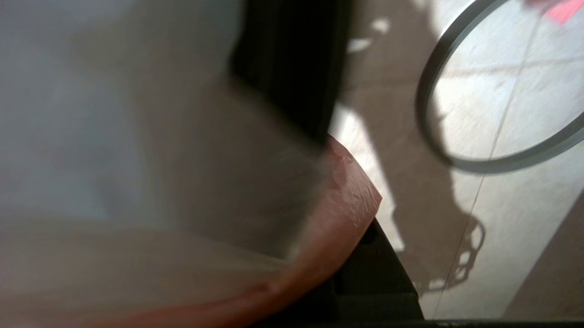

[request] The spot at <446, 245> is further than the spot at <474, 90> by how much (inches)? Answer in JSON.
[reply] {"answer_in": 7.3}
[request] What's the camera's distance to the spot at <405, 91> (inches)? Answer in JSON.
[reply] {"answer_in": 13.6}
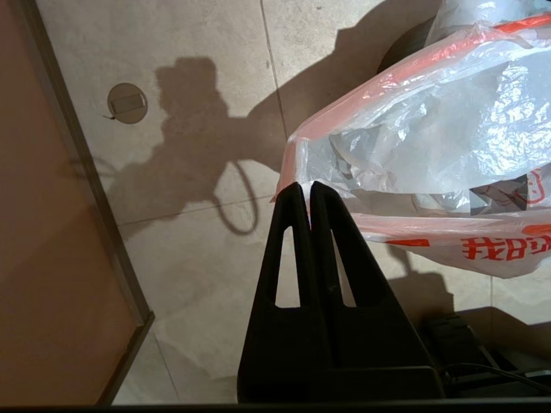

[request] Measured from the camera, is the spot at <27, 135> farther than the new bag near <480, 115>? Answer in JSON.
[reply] {"answer": true}
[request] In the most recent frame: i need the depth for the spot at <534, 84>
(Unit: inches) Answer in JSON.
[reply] {"answer_in": 9.0}
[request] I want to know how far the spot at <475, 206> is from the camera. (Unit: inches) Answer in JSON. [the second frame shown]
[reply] {"answer_in": 10.4}
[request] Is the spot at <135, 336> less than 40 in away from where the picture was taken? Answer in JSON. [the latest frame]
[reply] {"answer": true}
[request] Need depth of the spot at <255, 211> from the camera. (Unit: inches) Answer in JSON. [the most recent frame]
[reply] {"answer_in": 23.9}
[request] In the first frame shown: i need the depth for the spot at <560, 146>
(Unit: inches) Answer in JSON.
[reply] {"answer_in": 15.7}
